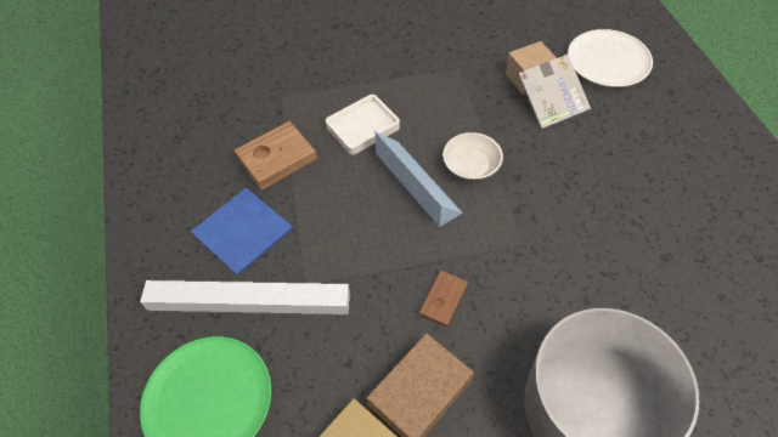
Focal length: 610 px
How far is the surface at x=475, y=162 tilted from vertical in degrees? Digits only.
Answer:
90
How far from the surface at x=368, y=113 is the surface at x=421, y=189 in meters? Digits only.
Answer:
0.188
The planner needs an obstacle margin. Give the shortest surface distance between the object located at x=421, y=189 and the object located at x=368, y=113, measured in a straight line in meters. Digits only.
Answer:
0.018
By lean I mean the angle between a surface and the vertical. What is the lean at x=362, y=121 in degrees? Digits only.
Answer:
90
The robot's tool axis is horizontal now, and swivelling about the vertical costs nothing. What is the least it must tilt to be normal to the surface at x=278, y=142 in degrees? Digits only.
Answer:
90
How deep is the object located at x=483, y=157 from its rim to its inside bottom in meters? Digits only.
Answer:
0.018
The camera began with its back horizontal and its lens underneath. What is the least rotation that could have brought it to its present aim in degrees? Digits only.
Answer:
33
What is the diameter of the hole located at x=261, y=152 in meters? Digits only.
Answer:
0.025
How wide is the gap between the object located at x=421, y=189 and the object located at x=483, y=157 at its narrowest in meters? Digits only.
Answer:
0.028
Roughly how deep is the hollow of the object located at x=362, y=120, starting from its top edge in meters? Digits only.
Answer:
0.012
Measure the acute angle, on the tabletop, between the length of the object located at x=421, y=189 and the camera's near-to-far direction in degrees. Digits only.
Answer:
31
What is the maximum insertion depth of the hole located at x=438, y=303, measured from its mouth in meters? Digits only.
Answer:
0.004
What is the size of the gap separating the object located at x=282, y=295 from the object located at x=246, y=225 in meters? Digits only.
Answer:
0.022
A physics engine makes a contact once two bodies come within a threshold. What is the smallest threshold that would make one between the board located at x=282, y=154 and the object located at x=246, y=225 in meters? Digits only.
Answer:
0.013
